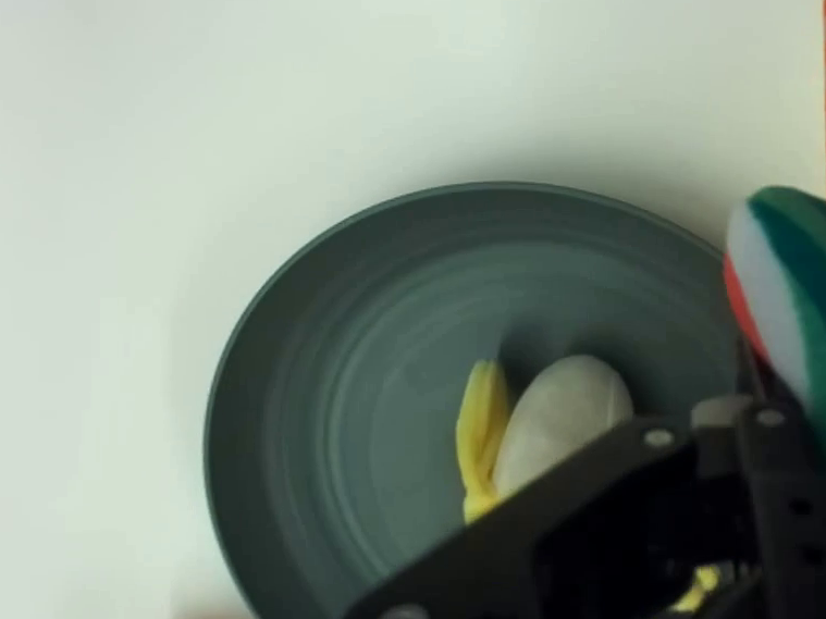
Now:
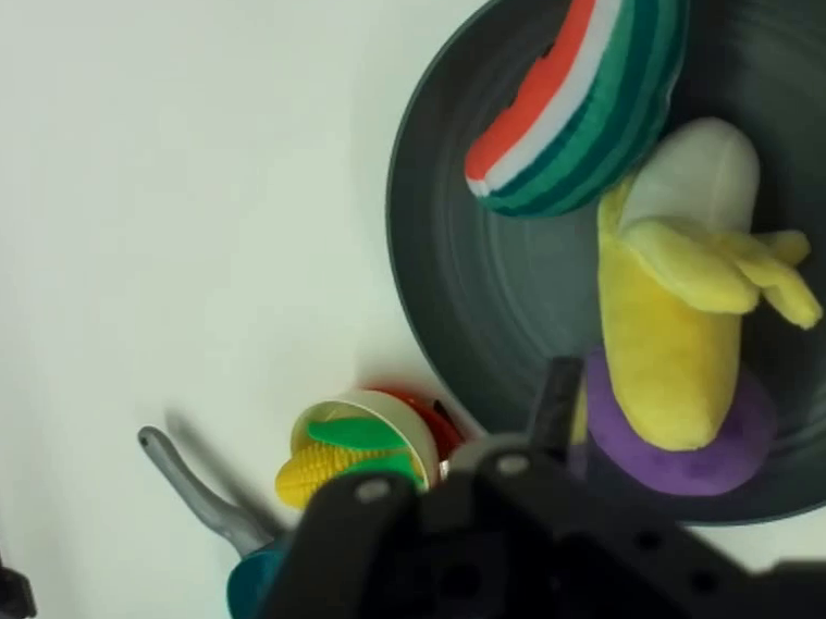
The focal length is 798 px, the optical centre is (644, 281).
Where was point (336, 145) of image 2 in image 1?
[151, 367]
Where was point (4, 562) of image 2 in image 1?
out of view
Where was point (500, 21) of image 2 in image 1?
[336, 251]
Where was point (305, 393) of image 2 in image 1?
out of view
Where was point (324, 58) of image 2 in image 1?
[138, 275]
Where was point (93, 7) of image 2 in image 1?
out of view
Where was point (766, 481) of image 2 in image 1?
out of view
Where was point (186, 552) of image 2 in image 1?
out of view
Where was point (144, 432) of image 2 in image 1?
out of view
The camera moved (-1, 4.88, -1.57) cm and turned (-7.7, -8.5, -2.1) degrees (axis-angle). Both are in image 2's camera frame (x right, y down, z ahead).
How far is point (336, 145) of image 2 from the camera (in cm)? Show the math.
Match in image 1: (151, 367)
Lens distortion: small
Corrected for the turn = (151, 367) rotated by (7.7, 8.5, 2.1) degrees = (303, 242)
Disparity in y = 242 - 145 = 97 px
Pixels from centre = 242 - 281 = -39 px
Depth = (focal length * move down - pixels from centre * move ahead) / disparity = (798 * 4.88 - (-39) * (-1.57)) / 97 = (3894.24 - 61.23) / 97 = 3833.01 / 97 = 39.5 cm
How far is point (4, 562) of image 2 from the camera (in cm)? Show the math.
Match in image 1: out of view, so can't triangulate
Estimated depth ≈ 62.3 cm
